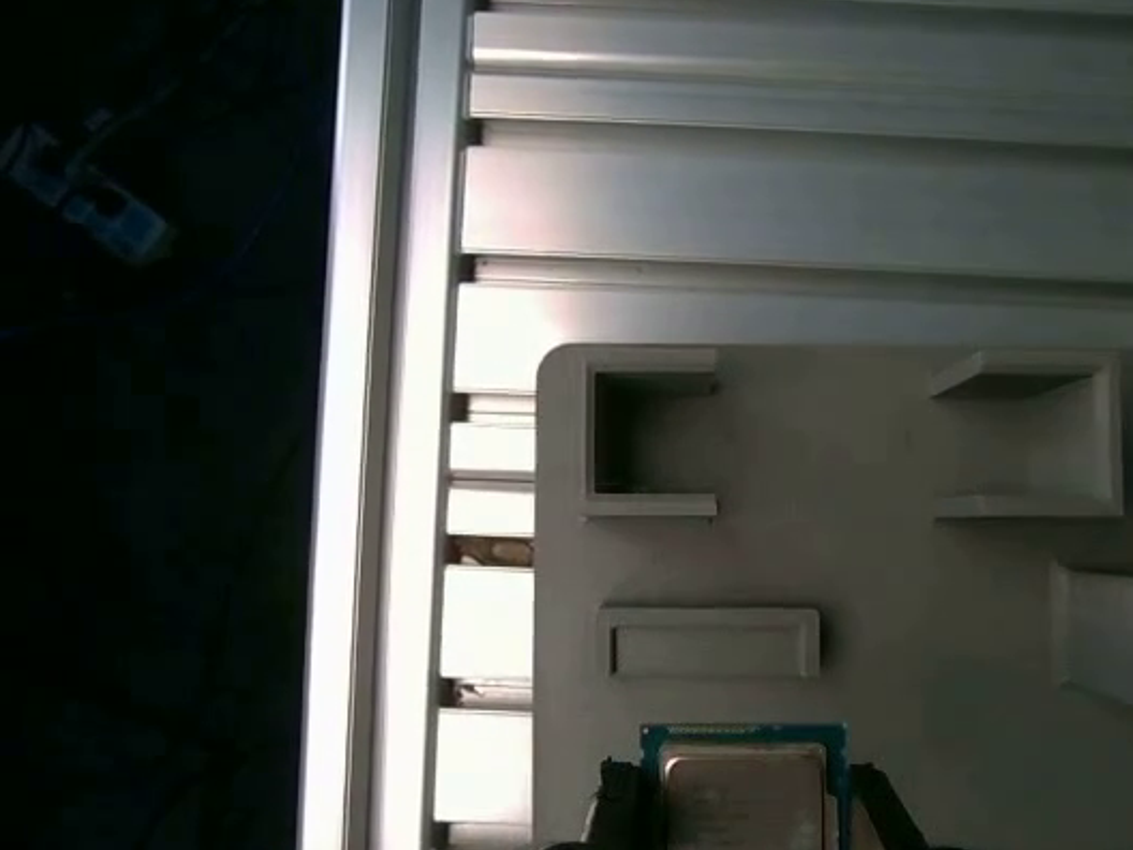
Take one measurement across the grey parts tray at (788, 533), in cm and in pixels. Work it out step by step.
True size ≈ 13.1 cm
Opposite edges: (931, 830), (940, 350)
Size in pixels = √((940 − 931)² + (830 − 350)²) = 480 px
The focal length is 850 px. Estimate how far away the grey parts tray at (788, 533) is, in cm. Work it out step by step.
Distance from the camera = focal length × true size ÷ size in pixels = 850 × 13.1 ÷ 480 = 23.2 cm
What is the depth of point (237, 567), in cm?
104.5
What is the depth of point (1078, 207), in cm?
24.4
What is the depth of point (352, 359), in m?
0.238
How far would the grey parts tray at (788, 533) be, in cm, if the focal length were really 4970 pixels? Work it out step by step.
Distance from the camera = focal length × true size ÷ size in pixels = 4970 × 13.1 ÷ 480 = 135.6 cm
